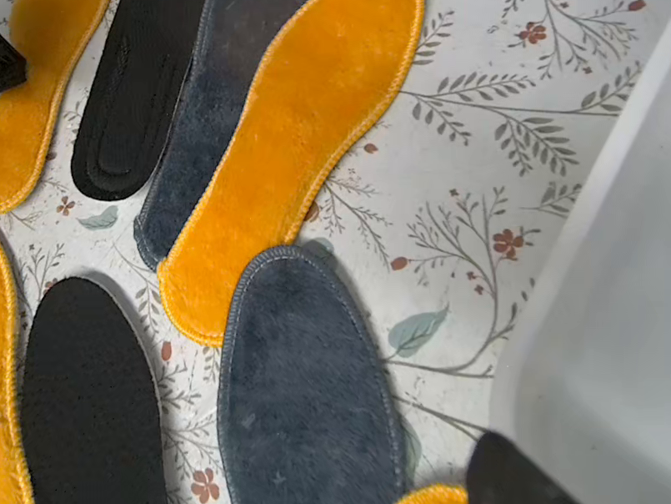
<question>the camera and point x=182, y=387 more than 10 centimeters apart? Format: JSON</question>
<answer>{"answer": true}</answer>
<question>If you measured straight from point x=342, y=134 to point x=571, y=95 with a ruler, what would you get, in cm? Format: JSON</question>
<answer>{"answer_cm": 12}</answer>
<question>Of the two, point x=438, y=433 and point x=334, y=12, which one is farther back? Format: JSON</question>
<answer>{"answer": "point x=334, y=12"}</answer>
<question>distance camera point x=84, y=325
Measure in cm. Format: JSON</question>
<answer>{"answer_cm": 30}</answer>
<question>Say whether point x=342, y=134 is located less than 20 centimeters from the camera that shot this. Format: JSON</question>
<answer>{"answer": false}</answer>
